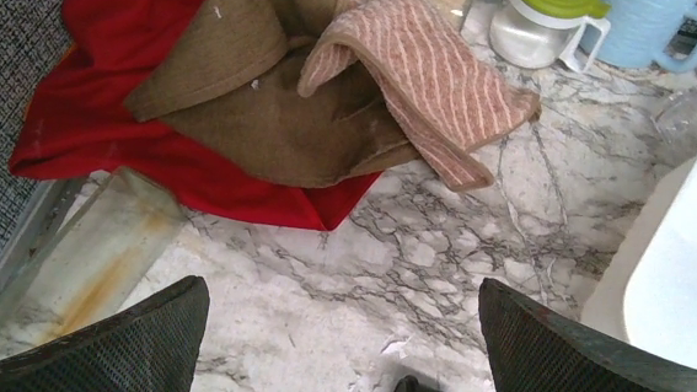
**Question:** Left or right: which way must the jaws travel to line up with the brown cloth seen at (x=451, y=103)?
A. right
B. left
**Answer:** A. right

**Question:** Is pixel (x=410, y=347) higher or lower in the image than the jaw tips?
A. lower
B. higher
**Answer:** A. lower

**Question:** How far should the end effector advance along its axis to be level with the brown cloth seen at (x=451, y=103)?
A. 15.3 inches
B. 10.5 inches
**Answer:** B. 10.5 inches

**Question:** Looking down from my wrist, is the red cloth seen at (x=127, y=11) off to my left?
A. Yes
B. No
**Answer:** A. Yes

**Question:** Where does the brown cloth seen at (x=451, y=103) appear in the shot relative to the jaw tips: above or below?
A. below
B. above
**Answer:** B. above

